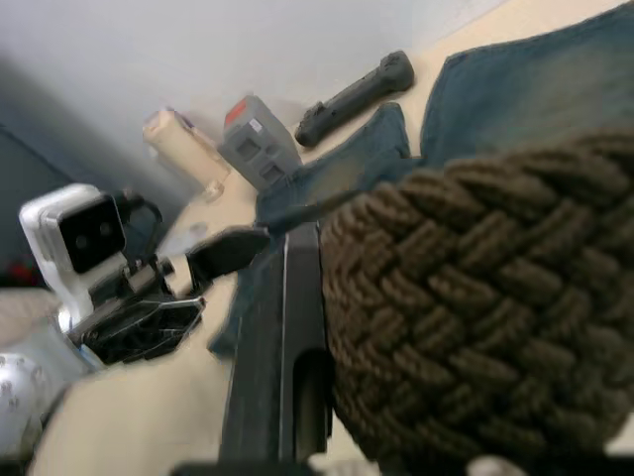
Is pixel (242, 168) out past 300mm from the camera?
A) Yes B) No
A
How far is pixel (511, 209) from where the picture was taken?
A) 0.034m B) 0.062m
B
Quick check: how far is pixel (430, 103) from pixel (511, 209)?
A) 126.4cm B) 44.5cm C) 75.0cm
B
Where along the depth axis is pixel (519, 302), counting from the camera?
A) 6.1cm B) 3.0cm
A
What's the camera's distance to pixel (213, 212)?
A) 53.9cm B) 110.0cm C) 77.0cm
C
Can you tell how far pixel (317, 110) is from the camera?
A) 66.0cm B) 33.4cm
A
